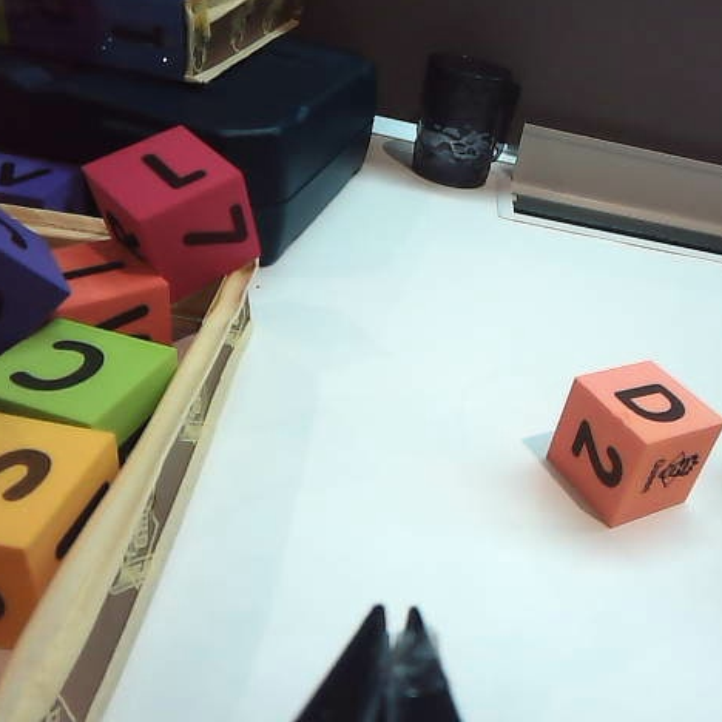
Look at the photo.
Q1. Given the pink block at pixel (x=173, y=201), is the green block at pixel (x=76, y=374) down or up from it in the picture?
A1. down

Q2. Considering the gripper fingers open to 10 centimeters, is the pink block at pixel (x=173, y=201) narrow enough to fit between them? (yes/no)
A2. yes

